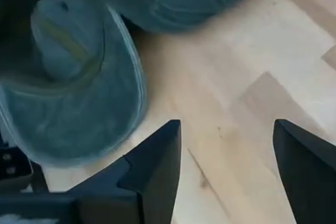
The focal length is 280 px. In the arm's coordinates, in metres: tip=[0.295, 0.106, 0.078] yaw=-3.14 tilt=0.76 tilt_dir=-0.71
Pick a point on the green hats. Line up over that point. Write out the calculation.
Green hats: pixel (59, 62)
Going straight down, the gripper lands at: (304, 129)
Gap right in the image ≈ -0.258 m
Gap up in the image ≈ 0.068 m
Image right, in the arm's axes = (cos(yaw), sin(yaw)) = (cos(-3.14), sin(-3.14)) = (-1.000, -0.002)
Image up, in the arm's axes = (-sin(yaw), cos(yaw)) = (0.002, -1.000)
Move = gap right * image right + gap up * image up = -0.258 * (-1.000, -0.002) + 0.068 * (0.002, -1.000) = (0.258, -0.067) m
Goal = tip + move = (0.295, 0.106) + (0.258, -0.067) = (0.553, 0.039) m
Length of the move = sqrt(0.258^2 + (-0.067)^2) = 0.267 m
Already lined up (within 0.02 m)? 0.267 >= 0.02, so no
